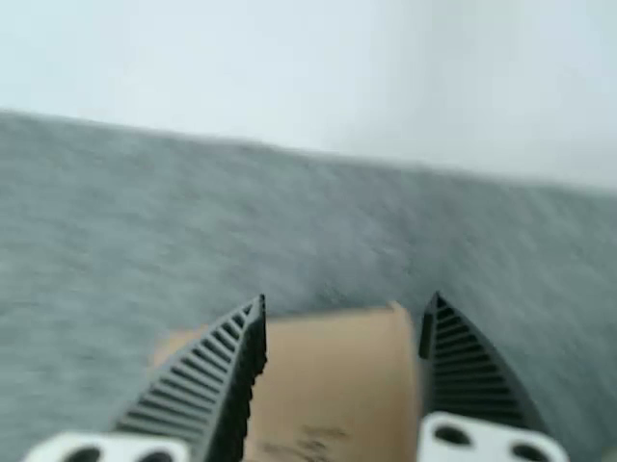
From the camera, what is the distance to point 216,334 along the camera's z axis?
0.109 meters

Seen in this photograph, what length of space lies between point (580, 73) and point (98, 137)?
237 mm

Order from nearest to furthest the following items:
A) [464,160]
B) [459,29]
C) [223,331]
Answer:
[223,331], [459,29], [464,160]

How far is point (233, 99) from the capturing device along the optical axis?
8.94 inches

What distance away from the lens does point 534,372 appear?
190mm

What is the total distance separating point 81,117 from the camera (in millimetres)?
238

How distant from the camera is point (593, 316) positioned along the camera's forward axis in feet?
0.664

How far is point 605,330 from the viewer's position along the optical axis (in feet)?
0.656

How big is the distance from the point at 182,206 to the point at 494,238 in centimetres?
15.6

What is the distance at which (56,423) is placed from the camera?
0.174 meters

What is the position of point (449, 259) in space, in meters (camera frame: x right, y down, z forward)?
(0.071, 0.014, 0.213)

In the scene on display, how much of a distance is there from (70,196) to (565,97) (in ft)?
0.797

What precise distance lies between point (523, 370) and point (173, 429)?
0.541 ft

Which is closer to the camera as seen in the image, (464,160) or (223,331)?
(223,331)

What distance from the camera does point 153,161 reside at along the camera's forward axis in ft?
0.750

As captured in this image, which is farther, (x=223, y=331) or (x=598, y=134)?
(x=598, y=134)

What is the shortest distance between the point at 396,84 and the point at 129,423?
0.184 meters

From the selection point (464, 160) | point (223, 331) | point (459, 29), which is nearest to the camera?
point (223, 331)

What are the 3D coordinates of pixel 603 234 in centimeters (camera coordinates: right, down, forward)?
(15.2, 0.2, 22.3)

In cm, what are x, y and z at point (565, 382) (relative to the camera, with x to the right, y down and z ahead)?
(11.3, 6.6, 18.9)

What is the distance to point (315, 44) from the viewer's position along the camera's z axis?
19.6cm

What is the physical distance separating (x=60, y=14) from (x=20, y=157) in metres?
0.073
